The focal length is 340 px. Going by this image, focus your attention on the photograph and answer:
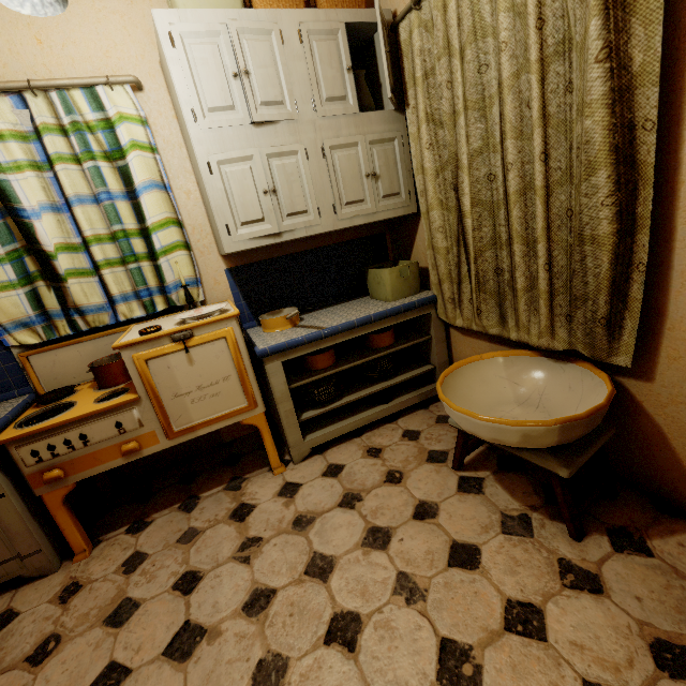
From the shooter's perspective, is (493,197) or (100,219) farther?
(100,219)

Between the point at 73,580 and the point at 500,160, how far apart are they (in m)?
2.92

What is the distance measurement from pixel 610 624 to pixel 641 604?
0.46 feet

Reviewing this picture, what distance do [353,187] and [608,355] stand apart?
1595 millimetres

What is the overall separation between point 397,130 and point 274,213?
957mm

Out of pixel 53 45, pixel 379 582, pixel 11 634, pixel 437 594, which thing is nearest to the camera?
pixel 437 594

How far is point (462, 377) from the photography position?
182 centimetres

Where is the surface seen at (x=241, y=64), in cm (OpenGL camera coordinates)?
(-51, 140, -172)

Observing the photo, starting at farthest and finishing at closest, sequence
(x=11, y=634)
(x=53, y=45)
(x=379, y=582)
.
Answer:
(x=53, y=45) → (x=11, y=634) → (x=379, y=582)

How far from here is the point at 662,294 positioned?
1246mm

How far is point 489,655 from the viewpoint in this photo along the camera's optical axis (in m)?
1.09

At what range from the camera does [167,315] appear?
7.37ft

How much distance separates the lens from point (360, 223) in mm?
2188

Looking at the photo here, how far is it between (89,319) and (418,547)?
218cm

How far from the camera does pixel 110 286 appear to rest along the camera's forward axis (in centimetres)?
208

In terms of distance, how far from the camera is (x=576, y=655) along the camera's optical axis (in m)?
1.05

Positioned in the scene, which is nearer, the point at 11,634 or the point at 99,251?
the point at 11,634

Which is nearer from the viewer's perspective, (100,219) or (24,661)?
(24,661)

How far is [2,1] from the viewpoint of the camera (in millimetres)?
1140

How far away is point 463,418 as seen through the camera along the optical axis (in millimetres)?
1431

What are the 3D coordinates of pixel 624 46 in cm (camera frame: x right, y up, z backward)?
(85, 89, -103)

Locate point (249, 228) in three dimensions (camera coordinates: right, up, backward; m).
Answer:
(-0.53, 0.64, -1.93)

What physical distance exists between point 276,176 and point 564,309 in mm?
1621
